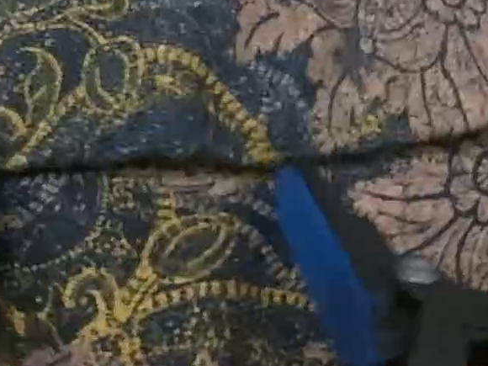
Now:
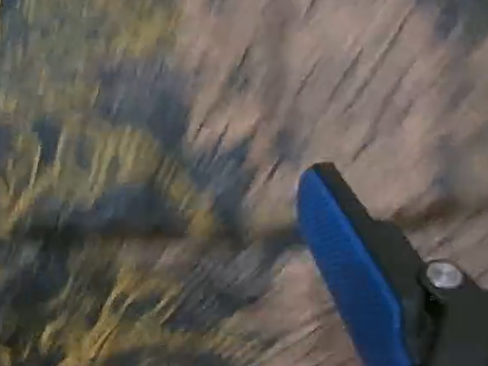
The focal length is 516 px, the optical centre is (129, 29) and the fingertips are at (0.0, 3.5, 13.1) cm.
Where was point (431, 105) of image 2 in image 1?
out of view
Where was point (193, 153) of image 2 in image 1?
[240, 72]
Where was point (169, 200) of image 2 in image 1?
[215, 126]
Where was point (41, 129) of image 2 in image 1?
[62, 50]
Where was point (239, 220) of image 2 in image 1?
[300, 145]
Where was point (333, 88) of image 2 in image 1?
out of view
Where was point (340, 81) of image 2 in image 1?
out of view
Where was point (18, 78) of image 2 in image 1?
out of view
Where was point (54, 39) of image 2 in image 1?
out of view
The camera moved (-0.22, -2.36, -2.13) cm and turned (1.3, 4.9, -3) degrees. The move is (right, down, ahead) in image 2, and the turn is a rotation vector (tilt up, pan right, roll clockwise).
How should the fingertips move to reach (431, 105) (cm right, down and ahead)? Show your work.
Same point in image 1: out of view, so can't triangulate
Estimated depth ~ 16.7 cm
Right of the camera ~ 11.2 cm
Down from the camera ~ 2.8 cm
From the fingertips = (right, down, depth) - fingertips = (11.2, 2.8, 16.7) - (0.0, 3.5, 13.1) = (11.2, -0.7, 3.6) cm
Between the fingers? no
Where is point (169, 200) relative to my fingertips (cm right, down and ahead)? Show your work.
Same point in image 1: (215, 126)
Lens distortion: too large to triangulate
Estimated depth ~ 14.3 cm
Right of the camera ~ 1.1 cm
Down from the camera ~ 4.9 cm
From the fingertips = (right, down, depth) - fingertips = (1.1, 4.9, 14.3) - (0.0, 3.5, 13.1) = (1.1, 1.4, 1.2) cm
Between the fingers? maybe
